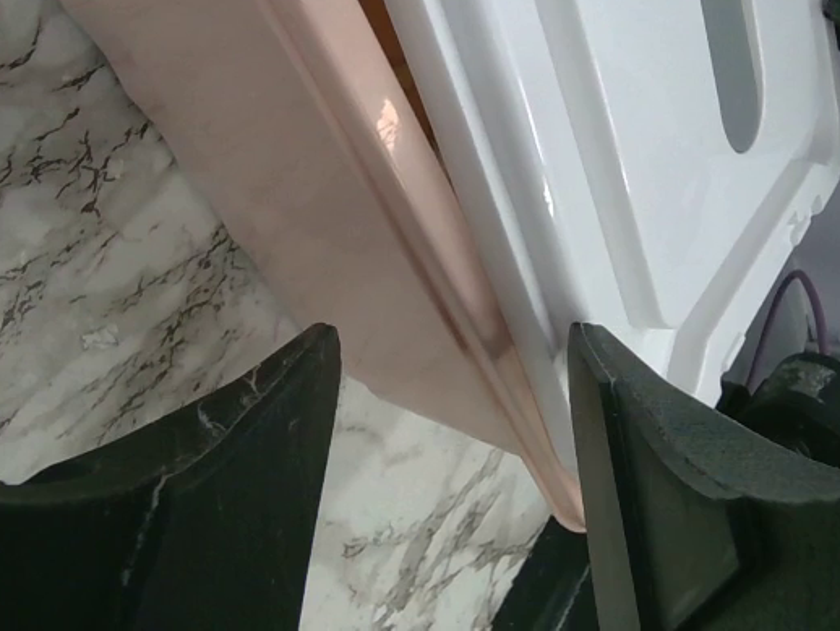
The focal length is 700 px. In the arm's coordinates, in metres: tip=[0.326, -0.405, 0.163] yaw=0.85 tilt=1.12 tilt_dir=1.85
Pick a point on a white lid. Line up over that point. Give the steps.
White lid: at (639, 224)
Going straight down, the gripper lands at: (457, 339)
Offset right in the picture ≈ 0.040 m
Offset up in the picture ≈ 0.024 m
Picture right, in the arm's axes = (cos(yaw), sin(yaw)) = (cos(0.85), sin(0.85)) = (0.660, 0.751)
Picture up, in the arm's axes = (-sin(yaw), cos(yaw)) = (-0.751, 0.660)
Move = offset right × picture right + offset up × picture up = 0.040 × (0.660, 0.751) + 0.024 × (-0.751, 0.660) = (0.008, 0.046) m
Goal = tip + move = (0.326, -0.405) + (0.008, 0.046) = (0.334, -0.359) m
Length of the move = √(0.008² + 0.046²) = 0.047 m
Lined up already (within 0.02 m)? 0.047 ≥ 0.02, so no
